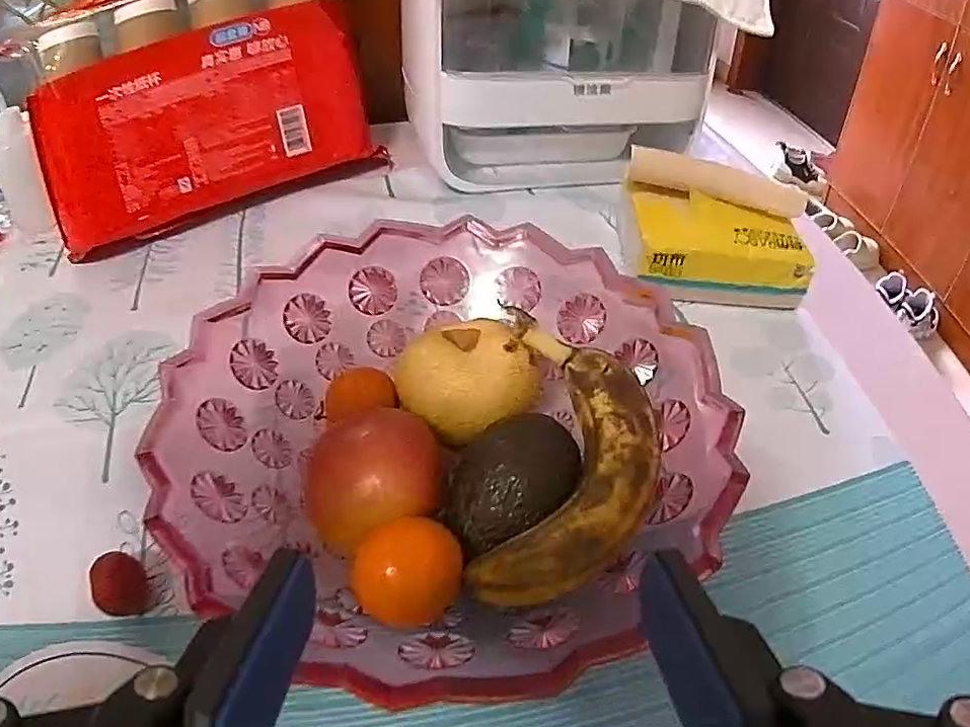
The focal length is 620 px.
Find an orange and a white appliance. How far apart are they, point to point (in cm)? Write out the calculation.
Orange: at (409, 565), depth ≈ 22.6 cm
White appliance: at (555, 44), depth ≈ 42.0 cm
Offset across the image ≈ 34.7 cm
Depth offset = 42.0 − 22.6 = 19.4 cm
Total distance = √(offset across the image² + depth offset²) = √(34.7² + 19.4²) = 39.8 cm
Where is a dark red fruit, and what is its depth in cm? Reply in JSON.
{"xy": [117, 574], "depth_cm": 25.1}
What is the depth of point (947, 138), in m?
1.333
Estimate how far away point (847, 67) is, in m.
2.115
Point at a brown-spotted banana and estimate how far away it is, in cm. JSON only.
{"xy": [584, 538], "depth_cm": 24.0}
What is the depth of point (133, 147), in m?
0.410
